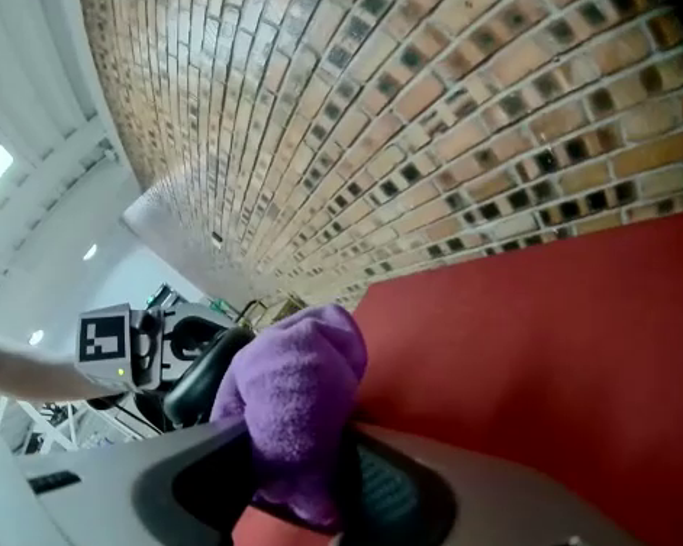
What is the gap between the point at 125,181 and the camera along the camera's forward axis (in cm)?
135.7

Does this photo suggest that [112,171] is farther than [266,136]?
Yes

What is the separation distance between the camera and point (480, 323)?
0.256 m

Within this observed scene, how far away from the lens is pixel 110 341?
14.0 cm

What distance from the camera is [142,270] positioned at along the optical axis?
4.088 metres

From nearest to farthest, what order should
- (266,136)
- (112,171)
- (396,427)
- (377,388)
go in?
1. (396,427)
2. (377,388)
3. (266,136)
4. (112,171)

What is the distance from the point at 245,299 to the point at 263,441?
3.056 m

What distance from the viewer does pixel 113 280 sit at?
140.95 inches

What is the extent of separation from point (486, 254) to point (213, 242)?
1.897 meters

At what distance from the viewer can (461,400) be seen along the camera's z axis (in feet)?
0.651

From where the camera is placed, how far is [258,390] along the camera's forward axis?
7.5cm

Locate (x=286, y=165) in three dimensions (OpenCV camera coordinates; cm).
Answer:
(-17.7, -37.6, 71.4)

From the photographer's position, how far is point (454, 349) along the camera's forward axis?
256mm

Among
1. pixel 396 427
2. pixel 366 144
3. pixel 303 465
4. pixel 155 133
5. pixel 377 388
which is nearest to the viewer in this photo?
pixel 303 465

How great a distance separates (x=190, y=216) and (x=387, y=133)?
5.493ft

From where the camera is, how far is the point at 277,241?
115.1 centimetres

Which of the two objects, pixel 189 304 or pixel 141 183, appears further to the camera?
pixel 141 183

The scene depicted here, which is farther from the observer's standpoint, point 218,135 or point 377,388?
point 218,135

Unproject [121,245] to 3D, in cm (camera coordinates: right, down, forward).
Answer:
(-527.9, -90.9, 372.0)

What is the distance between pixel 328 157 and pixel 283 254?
0.721 meters

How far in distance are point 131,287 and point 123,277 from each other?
321mm

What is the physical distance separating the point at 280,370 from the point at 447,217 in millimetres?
621

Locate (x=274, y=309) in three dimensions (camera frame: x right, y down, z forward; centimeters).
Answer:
(-56.0, 30.2, 176.0)
